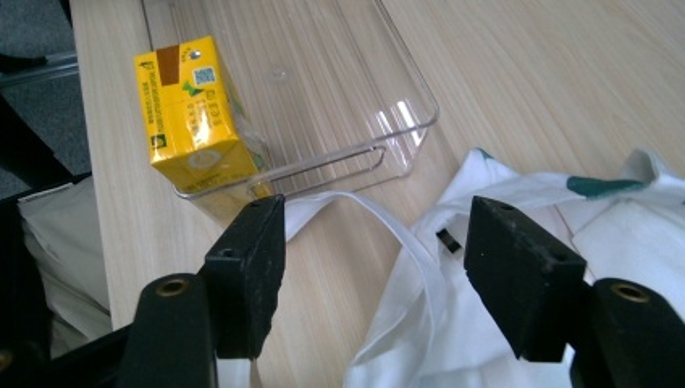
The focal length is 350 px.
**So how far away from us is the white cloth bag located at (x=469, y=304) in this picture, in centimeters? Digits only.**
21.4

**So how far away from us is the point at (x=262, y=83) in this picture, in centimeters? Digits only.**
30.1

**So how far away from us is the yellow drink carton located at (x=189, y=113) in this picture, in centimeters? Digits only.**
15.7

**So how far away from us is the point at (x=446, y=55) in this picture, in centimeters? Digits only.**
31.1

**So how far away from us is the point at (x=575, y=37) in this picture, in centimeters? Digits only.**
31.6

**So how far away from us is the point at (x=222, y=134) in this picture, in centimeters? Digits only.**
15.4

